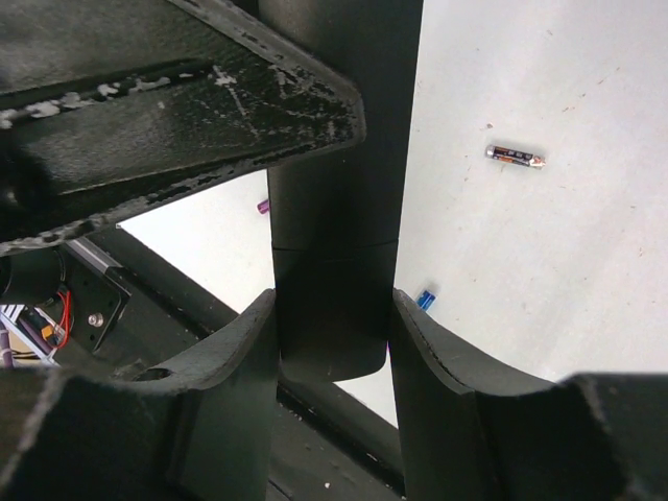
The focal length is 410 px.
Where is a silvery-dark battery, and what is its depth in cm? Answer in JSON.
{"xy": [532, 161], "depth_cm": 30.8}
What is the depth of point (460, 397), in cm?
6.2
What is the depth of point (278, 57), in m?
0.09
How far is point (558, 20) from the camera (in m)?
0.32
